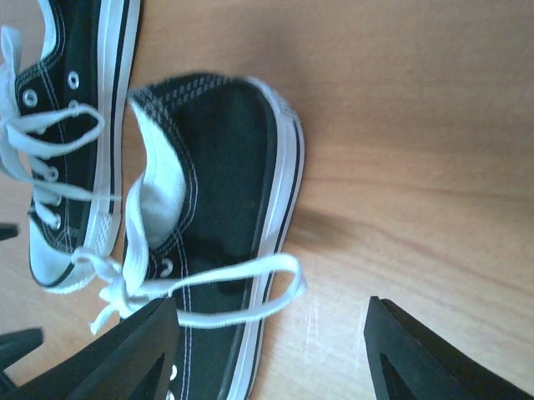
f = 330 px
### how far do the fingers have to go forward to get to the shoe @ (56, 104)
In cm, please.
14.7

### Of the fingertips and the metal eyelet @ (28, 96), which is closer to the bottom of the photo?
the fingertips

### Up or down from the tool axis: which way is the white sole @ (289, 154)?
up

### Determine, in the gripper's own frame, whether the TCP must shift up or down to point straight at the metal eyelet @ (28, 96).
up

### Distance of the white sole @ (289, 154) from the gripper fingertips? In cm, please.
7.4

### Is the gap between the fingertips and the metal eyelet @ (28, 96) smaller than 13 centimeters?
no

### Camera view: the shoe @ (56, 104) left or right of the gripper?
left

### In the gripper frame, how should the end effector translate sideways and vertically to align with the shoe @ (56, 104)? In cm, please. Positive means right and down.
-14.4, -3.6

